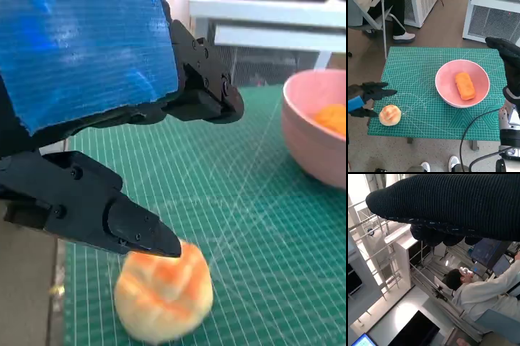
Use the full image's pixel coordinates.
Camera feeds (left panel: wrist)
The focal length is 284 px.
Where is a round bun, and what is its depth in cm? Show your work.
Location: (163, 291)
Edges: (114, 304), (212, 283)
Size in the image = √((212 - 114)² + (304 - 283)²) = 100 px
Real size ≈ 7.2 cm
Distance from the camera = focal length × real size / size in the image = 284 × 7.2 / 100 = 20.4 cm
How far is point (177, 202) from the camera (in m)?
0.317
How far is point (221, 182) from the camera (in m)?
0.347
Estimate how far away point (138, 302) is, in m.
0.193
